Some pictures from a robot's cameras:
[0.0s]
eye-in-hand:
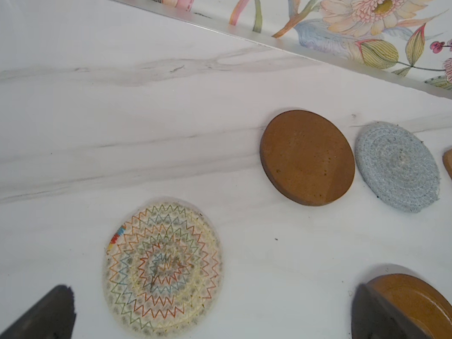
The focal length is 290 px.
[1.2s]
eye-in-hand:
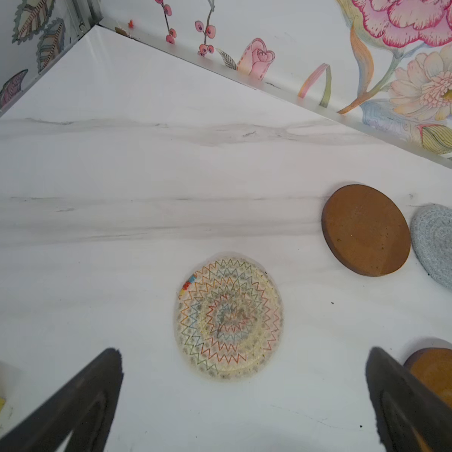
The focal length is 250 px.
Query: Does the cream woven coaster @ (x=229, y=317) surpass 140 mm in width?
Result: nope
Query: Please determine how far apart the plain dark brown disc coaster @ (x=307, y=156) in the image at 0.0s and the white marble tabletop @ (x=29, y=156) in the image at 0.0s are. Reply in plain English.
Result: 286 mm or so.
